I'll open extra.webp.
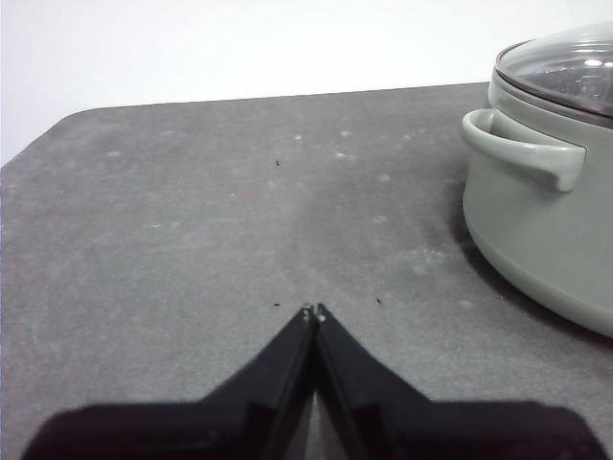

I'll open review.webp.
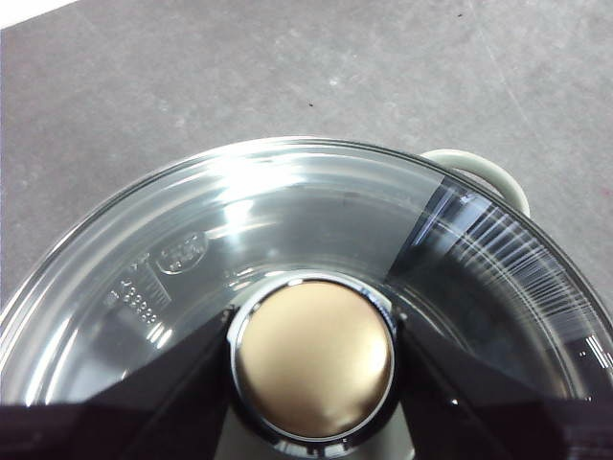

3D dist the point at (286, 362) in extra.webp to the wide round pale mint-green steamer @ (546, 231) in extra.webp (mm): 207
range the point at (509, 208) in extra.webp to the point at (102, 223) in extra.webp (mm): 347
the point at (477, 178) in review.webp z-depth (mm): 239
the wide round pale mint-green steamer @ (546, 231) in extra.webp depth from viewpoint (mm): 246
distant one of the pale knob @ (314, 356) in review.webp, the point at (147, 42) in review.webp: point at (147, 42) in review.webp
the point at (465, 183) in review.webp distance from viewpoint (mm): 208
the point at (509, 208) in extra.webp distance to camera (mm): 266
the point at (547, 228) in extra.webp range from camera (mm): 245
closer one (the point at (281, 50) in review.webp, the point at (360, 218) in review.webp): point at (360, 218) in review.webp
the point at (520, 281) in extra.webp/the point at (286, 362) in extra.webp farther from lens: point at (520, 281) in extra.webp
